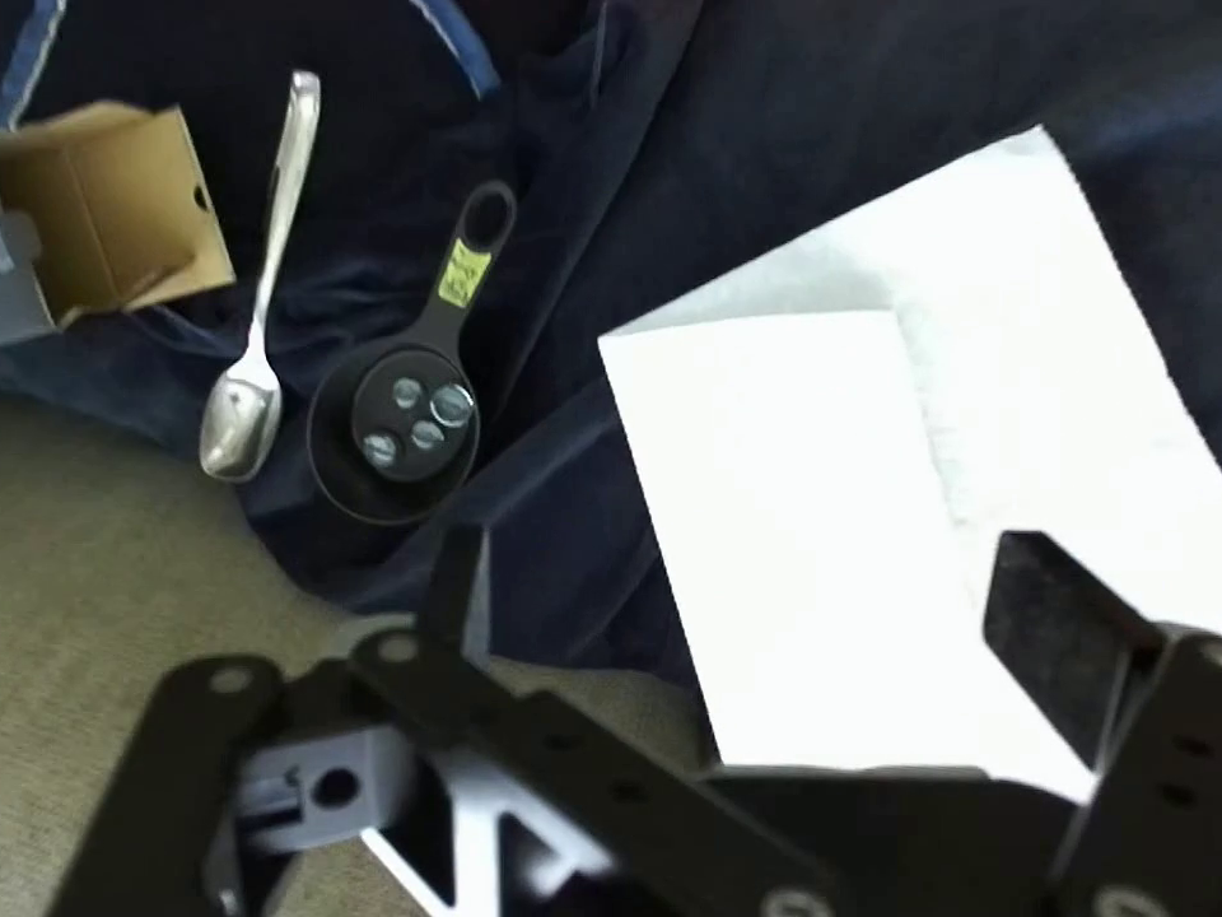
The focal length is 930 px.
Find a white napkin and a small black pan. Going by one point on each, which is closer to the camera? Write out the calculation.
White napkin: at (899, 396), depth ≈ 36.8 cm
Small black pan: at (395, 403), depth ≈ 47.3 cm
Depths: 36.8 < 47.3
Closer to the camera: white napkin
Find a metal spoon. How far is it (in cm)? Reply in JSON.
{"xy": [248, 399], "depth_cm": 47.1}
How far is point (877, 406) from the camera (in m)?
0.366
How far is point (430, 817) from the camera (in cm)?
11.4
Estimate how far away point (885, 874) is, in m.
0.083
